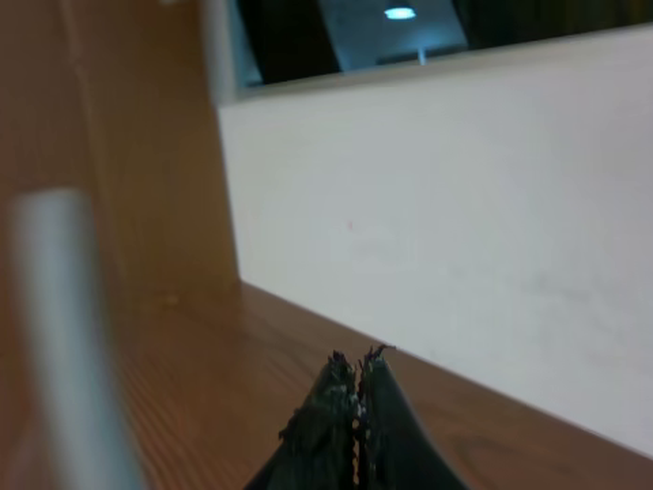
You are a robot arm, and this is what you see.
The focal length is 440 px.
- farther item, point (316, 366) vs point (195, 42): point (195, 42)
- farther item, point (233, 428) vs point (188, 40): point (188, 40)
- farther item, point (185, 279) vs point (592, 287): point (185, 279)
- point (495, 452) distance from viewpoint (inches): 16.0
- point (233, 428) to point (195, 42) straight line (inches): 25.7
